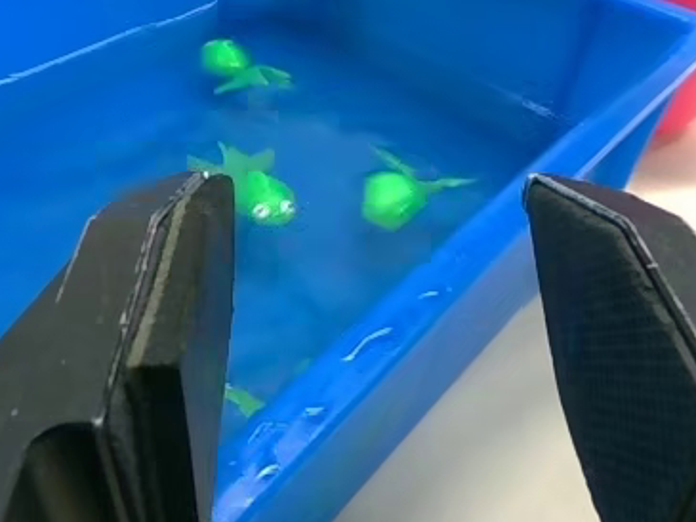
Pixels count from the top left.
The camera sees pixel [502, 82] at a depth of 0.289m.
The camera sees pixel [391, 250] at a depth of 0.226m.
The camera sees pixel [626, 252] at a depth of 0.071m.
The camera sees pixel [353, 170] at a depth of 0.255m.
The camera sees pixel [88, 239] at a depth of 0.069m.
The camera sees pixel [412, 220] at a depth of 0.239m.
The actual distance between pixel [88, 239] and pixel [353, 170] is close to 0.190m.
